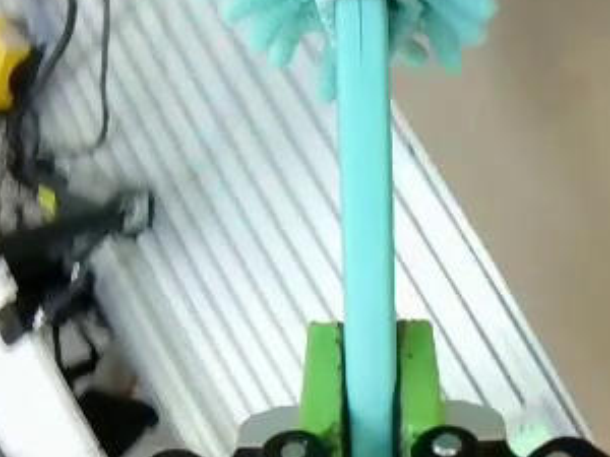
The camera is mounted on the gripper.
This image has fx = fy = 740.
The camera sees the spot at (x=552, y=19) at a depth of 35.5 cm.
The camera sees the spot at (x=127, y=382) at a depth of 78.6 cm.
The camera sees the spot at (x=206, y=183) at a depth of 67.0 cm.
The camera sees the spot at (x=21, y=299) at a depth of 73.2 cm.
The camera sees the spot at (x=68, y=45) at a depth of 71.9 cm.
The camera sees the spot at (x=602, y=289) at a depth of 37.4 cm.
